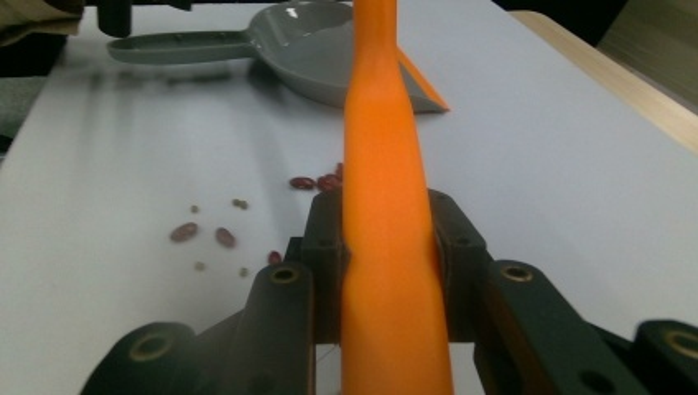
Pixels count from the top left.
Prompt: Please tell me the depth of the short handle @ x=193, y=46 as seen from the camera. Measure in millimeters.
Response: 275 mm

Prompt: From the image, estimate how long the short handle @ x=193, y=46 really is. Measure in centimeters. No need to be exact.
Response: 10 cm

